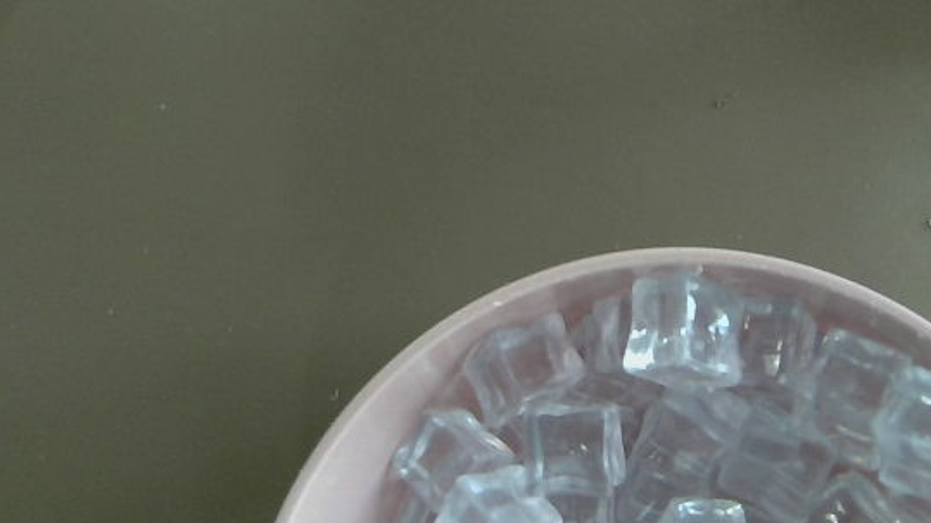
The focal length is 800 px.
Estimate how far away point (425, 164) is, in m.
0.291
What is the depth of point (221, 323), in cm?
28.8
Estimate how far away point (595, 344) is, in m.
0.222
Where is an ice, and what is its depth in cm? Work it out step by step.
Pixel: (684, 318)
Edges: (681, 389), (685, 275)
Span in pixels = √((685 − 681)² + (389 − 275)²) = 114 px
Physical span ≈ 2.9 cm
Depth = focal length × physical span / span in pixels = 800 × 2.9 / 114 = 20.4 cm
